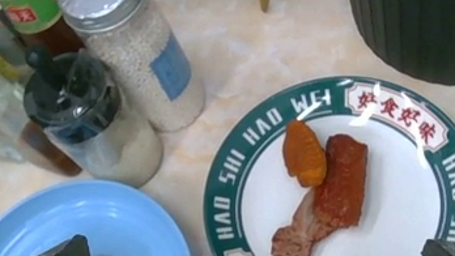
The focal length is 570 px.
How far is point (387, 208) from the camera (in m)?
0.416
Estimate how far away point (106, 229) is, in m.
0.449
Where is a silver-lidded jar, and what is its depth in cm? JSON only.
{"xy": [105, 0], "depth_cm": 36.1}
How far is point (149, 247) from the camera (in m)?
0.435
